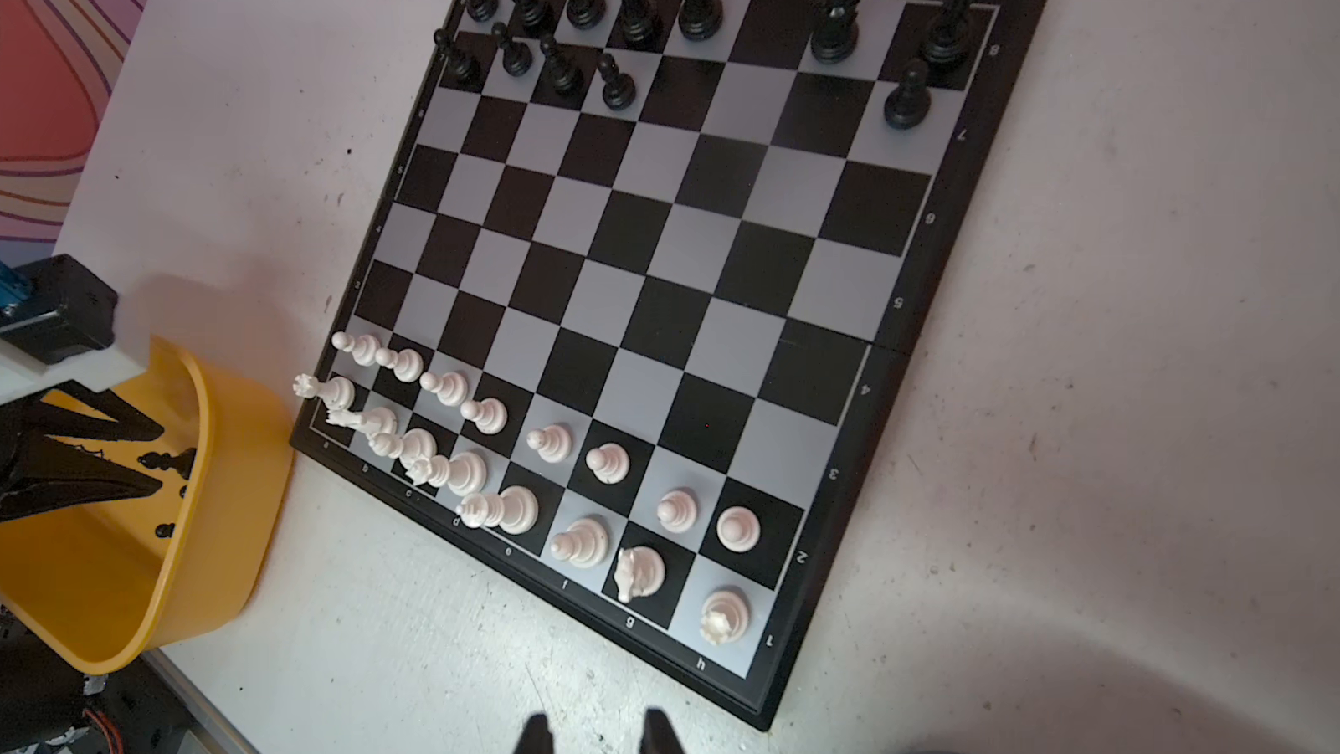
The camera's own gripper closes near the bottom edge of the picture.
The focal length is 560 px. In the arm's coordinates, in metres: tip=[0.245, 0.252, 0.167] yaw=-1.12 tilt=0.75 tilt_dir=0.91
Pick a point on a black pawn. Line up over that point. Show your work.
Black pawn: at (911, 97)
Where the gripper would land: (706, 636)
Error right in the image: about 0.084 m
Error up in the image: about 0.184 m
Image right, in the arm's axes = (cos(yaw), sin(yaw)) = (cos(-1.12), sin(-1.12)) = (0.436, -0.900)
Image up, in the arm's axes = (-sin(yaw), cos(yaw)) = (0.900, 0.436)
Move = error right * image right + error up * image up = 0.084 * (0.436, -0.900) + 0.184 * (0.900, 0.436) = (0.202, 0.005) m
Target = tip + move = (0.245, 0.252) + (0.202, 0.005) = (0.447, 0.257) m
Length of the move = sqrt(0.202^2 + 0.005^2) = 0.202 m
Lined up before moving (within 0.02 m)? 0.202 >= 0.02, so no
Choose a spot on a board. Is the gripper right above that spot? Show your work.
Board: at (665, 268)
Where the gripper would land: (706, 636)
Error right in the image: about -0.016 m
Error up in the image: about 0.141 m
Image right, in the arm's axes = (cos(yaw), sin(yaw)) = (cos(-1.12), sin(-1.12)) = (0.436, -0.900)
Image up, in the arm's axes = (-sin(yaw), cos(yaw)) = (0.900, 0.436)
Move = error right * image right + error up * image up = -0.016 * (0.436, -0.900) + 0.141 * (0.900, 0.436) = (0.120, 0.076) m
Target = tip + move = (0.245, 0.252) + (0.120, 0.076) = (0.365, 0.328) m
Length of the move = sqrt(0.120^2 + 0.076^2) = 0.142 m
Lined up (within 0.02 m)? 0.142 >= 0.02, so no
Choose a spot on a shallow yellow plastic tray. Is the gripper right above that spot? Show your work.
Shallow yellow plastic tray: at (108, 588)
Where the gripper would land: (706, 636)
Error right in the image: about -0.379 m
Error up in the image: about 0.004 m
Image right, in the arm's axes = (cos(yaw), sin(yaw)) = (cos(-1.12), sin(-1.12)) = (0.436, -0.900)
Image up, in the arm's axes = (-sin(yaw), cos(yaw)) = (0.900, 0.436)
Move = error right * image right + error up * image up = -0.379 * (0.436, -0.900) + 0.004 * (0.900, 0.436) = (-0.162, 0.343) m
Target = tip + move = (0.245, 0.252) + (-0.162, 0.343) = (0.083, 0.595) m
Length of the move = sqrt((-0.162)^2 + 0.343^2) = 0.379 m
Lined up (within 0.02 m)? 0.379 >= 0.02, so no
